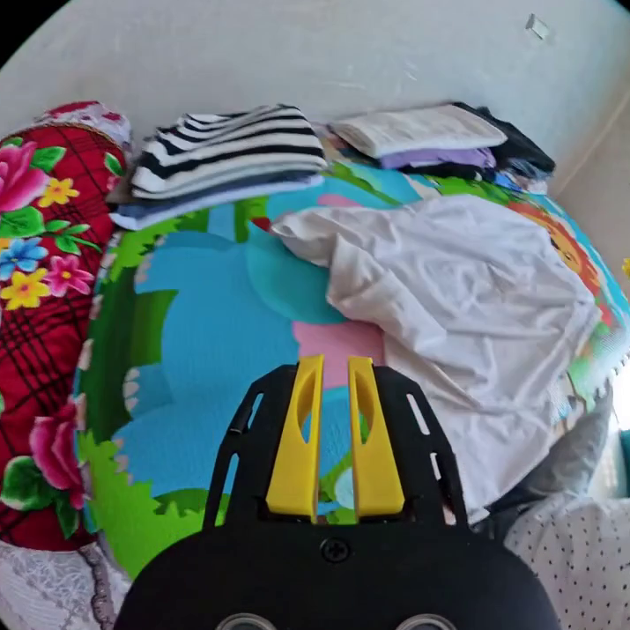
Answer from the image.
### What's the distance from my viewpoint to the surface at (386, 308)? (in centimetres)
28.2 cm

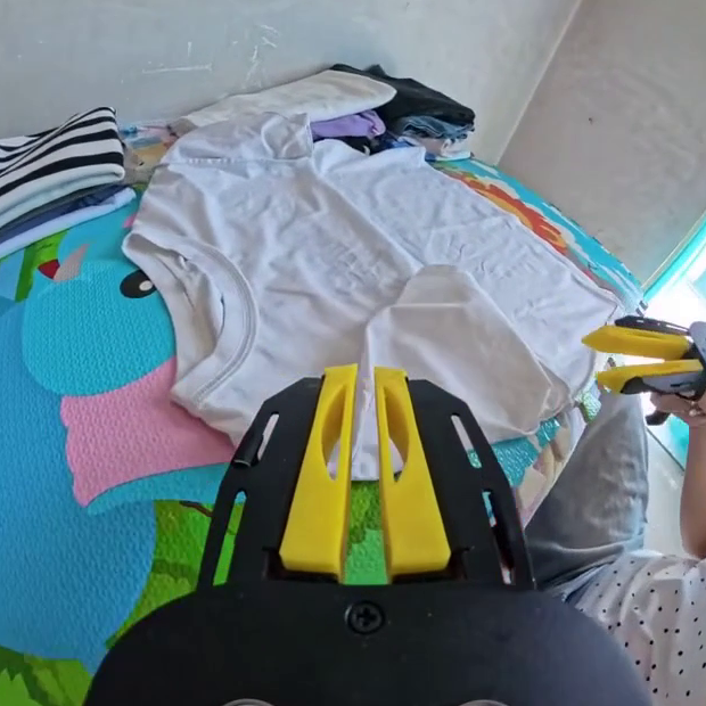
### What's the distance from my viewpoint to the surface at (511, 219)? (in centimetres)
60.8 cm

